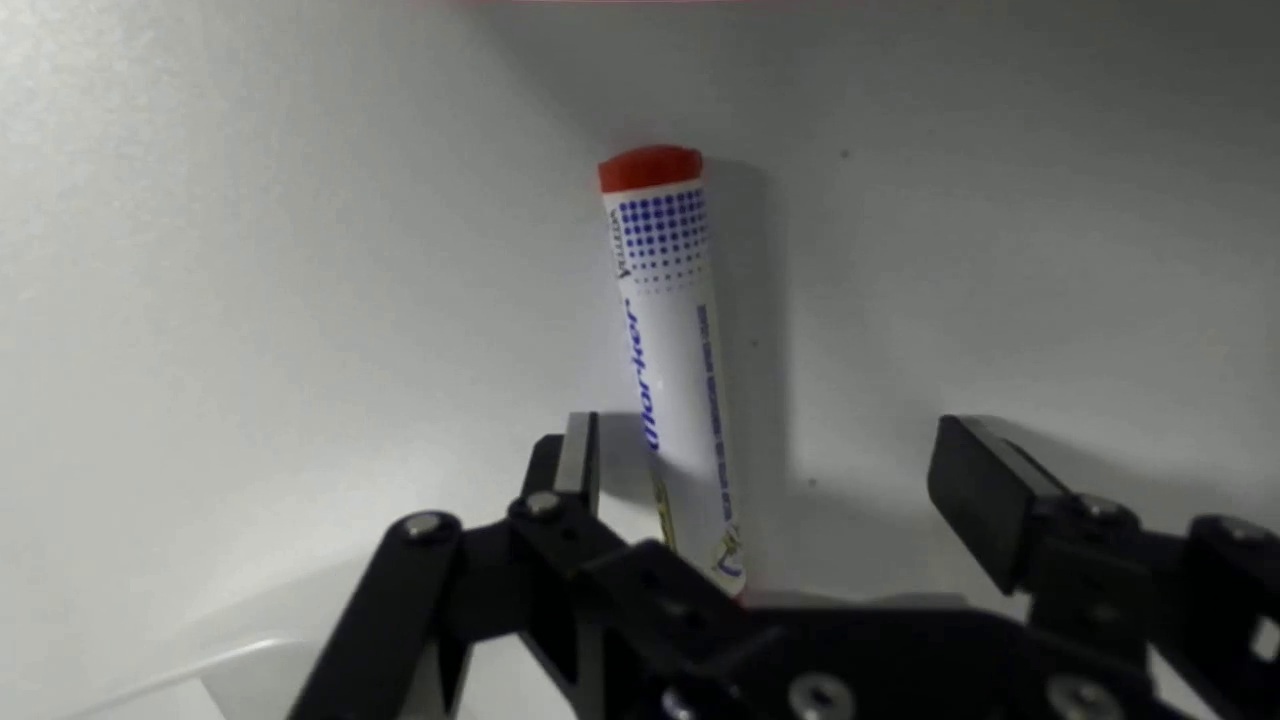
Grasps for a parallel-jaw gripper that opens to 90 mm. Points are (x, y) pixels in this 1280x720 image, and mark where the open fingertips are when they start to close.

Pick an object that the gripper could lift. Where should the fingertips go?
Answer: [[590, 390], [768, 365]]

